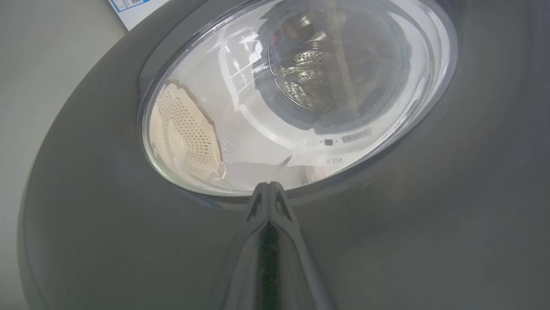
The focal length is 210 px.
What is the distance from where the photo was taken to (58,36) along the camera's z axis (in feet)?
1.192

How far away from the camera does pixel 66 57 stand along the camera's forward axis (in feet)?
1.242

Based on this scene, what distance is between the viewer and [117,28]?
0.460m

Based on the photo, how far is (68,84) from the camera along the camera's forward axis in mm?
386

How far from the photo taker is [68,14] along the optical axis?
1.223 feet

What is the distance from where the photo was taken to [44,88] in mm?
352
